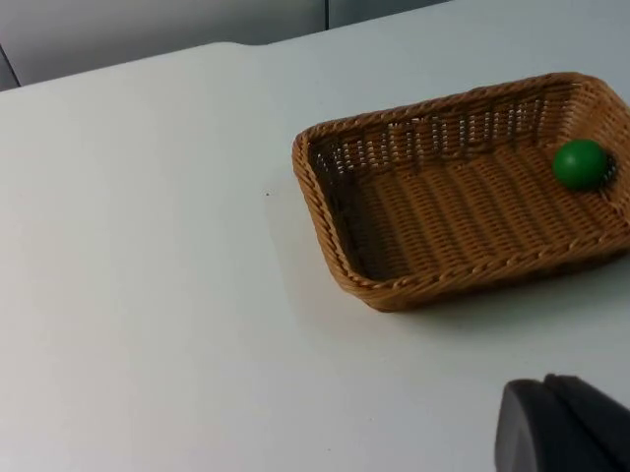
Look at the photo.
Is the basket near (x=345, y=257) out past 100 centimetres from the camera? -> no
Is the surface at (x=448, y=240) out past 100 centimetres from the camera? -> no
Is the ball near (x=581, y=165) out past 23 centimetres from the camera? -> yes
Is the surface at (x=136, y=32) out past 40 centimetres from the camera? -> yes
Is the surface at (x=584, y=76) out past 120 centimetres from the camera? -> no
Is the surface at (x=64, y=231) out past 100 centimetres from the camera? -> no
